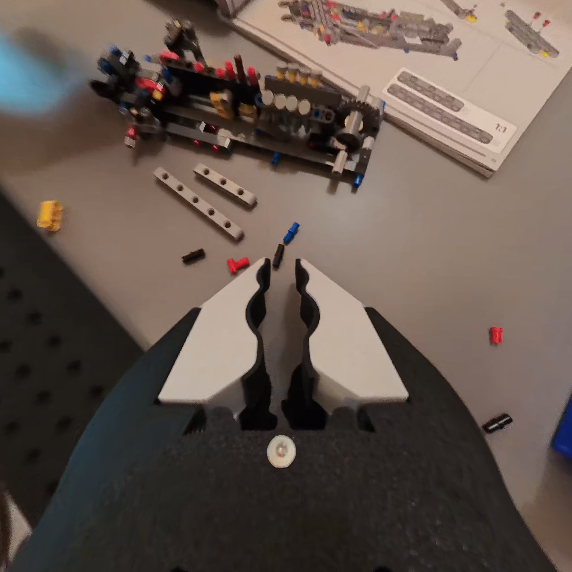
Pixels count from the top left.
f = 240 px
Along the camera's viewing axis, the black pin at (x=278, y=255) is 0.169 m out.
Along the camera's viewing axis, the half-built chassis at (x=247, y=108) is 0.182 m out.
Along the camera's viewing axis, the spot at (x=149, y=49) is 0.216 m out.
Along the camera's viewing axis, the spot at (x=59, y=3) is 0.232 m out.
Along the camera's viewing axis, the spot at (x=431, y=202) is 0.176 m out.
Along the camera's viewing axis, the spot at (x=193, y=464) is 0.048 m out.
